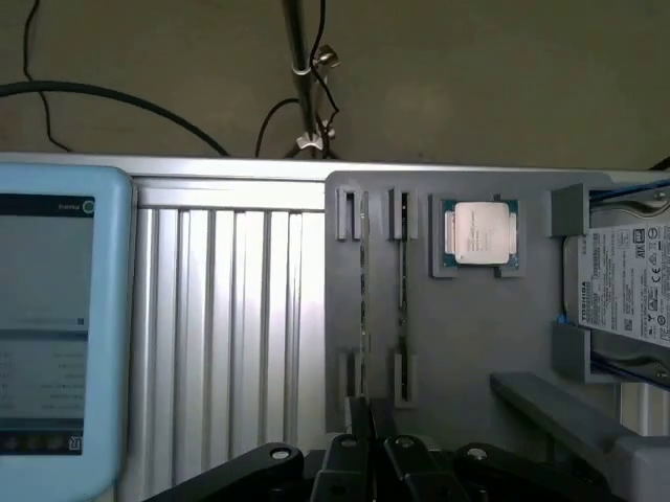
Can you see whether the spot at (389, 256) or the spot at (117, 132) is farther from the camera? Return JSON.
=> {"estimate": "spot at (117, 132)"}
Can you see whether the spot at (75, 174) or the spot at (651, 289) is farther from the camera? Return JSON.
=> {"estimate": "spot at (75, 174)"}
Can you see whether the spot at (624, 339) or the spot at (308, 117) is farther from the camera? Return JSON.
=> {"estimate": "spot at (308, 117)"}
